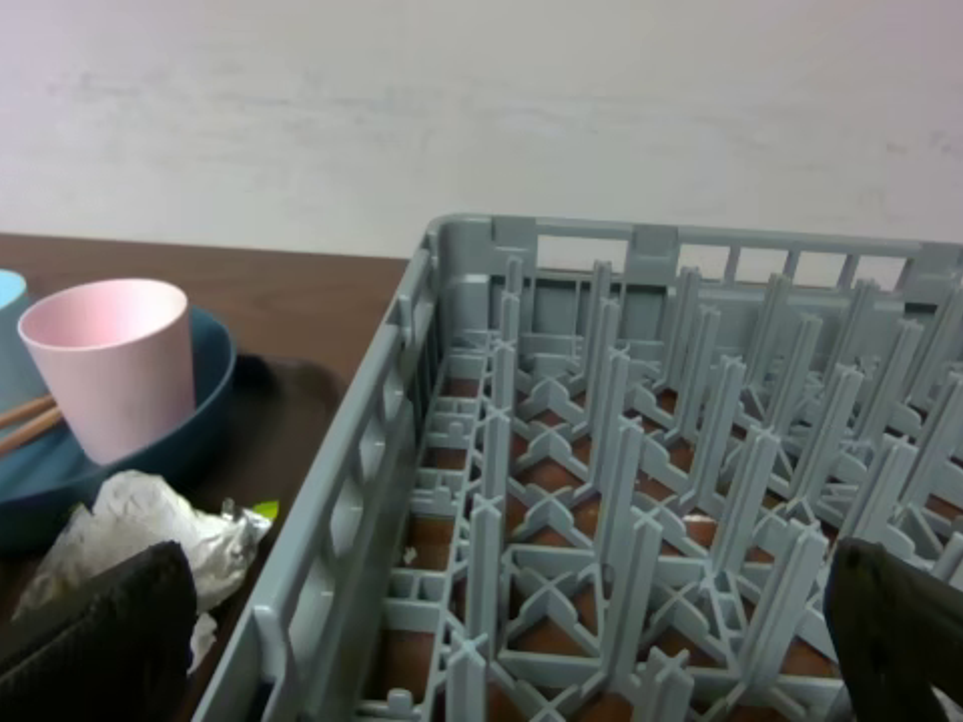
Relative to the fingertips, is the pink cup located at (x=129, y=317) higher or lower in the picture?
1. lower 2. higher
2.
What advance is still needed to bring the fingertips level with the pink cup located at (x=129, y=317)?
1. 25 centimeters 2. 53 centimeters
1.
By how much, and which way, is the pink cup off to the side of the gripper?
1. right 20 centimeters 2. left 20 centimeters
2.
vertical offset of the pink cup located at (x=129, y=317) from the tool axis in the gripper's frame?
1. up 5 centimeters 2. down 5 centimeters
2.
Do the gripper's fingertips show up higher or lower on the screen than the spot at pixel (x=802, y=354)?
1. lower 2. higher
1.
